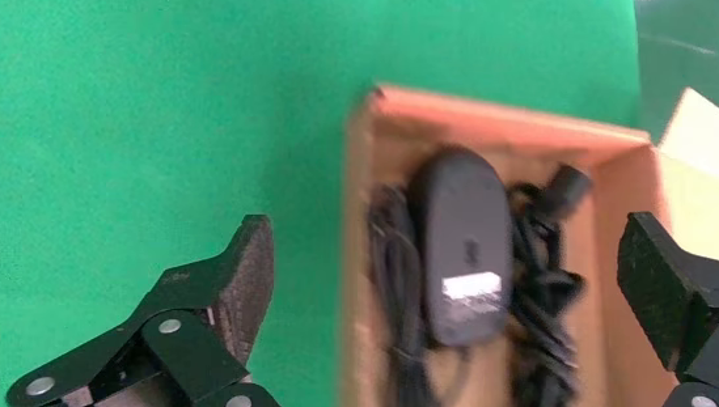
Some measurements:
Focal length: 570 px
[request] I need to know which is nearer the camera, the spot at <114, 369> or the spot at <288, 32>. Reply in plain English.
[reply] Of the spot at <114, 369> and the spot at <288, 32>, the lower depth value goes to the spot at <114, 369>.
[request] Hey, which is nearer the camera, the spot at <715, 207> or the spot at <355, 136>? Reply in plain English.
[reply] Of the spot at <715, 207> and the spot at <355, 136>, the one in front from the camera's view is the spot at <355, 136>.
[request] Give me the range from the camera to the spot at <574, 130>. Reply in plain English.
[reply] From where the picture was taken, the spot at <574, 130> is about 31.3 cm away.
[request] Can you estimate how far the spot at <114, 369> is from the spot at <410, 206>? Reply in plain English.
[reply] The distance of the spot at <410, 206> from the spot at <114, 369> is about 21.7 cm.
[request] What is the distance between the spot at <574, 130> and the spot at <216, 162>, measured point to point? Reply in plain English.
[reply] The distance from the spot at <574, 130> to the spot at <216, 162> is 19.4 cm.
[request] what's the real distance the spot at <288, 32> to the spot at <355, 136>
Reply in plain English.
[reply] The vector from the spot at <288, 32> to the spot at <355, 136> has a length of 7.3 cm.
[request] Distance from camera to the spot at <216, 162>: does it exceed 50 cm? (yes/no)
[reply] no
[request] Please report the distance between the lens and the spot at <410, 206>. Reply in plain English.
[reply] The spot at <410, 206> lies at roughly 30.4 cm from the camera.
